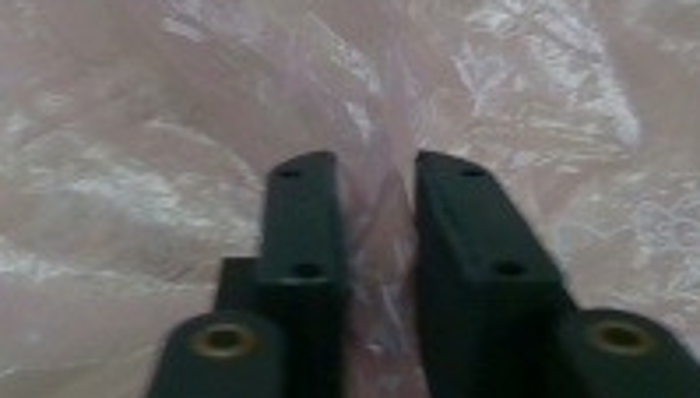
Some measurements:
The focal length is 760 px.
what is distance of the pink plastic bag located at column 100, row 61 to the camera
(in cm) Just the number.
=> 11.4
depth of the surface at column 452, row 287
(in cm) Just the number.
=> 8.0
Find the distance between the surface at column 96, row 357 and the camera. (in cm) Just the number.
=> 9.3
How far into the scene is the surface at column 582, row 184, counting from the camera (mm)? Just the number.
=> 109
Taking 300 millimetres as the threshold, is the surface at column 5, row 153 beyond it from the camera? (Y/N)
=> N
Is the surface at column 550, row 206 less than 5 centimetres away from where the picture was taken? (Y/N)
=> N
